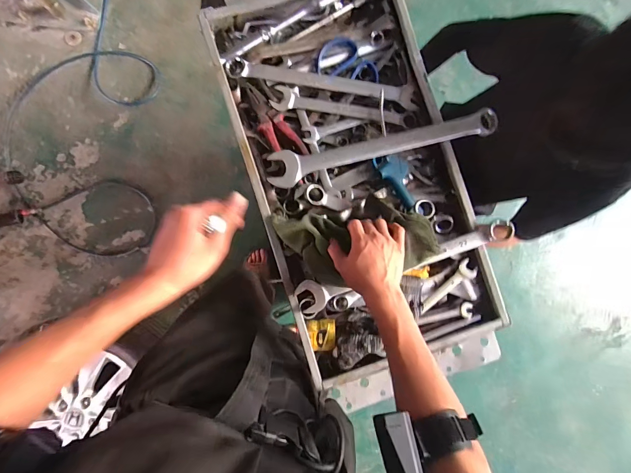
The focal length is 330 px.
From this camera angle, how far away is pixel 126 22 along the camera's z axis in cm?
127.8

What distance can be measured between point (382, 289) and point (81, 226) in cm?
126.1

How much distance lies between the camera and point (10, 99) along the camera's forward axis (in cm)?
120.4

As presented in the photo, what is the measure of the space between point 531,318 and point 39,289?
200.4 centimetres

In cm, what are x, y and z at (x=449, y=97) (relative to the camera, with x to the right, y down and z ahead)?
(55.7, -58.0, 136.7)

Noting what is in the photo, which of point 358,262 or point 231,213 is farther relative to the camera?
point 358,262

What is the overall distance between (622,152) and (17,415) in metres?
0.765

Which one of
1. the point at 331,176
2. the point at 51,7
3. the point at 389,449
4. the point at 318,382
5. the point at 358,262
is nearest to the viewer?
the point at 389,449

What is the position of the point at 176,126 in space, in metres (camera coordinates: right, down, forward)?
(-0.550, -0.435, 1.293)

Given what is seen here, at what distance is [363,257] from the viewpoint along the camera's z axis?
44.9cm

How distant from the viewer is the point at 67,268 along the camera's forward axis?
3.964 ft

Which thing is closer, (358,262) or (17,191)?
(358,262)

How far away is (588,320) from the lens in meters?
1.505

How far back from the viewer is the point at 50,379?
0.279m

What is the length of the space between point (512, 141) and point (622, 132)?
311mm

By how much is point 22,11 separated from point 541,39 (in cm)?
169.2

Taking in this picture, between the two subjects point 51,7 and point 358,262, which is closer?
point 358,262

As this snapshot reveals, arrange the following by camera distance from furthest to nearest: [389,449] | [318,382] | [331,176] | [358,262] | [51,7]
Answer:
[51,7], [331,176], [318,382], [358,262], [389,449]

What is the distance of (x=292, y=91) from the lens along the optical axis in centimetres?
57.2

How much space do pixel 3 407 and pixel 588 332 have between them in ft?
6.451

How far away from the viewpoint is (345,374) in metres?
0.546

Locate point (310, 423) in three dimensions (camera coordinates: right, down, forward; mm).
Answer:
(-6, 224, 391)

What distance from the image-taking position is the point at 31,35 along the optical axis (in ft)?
3.994
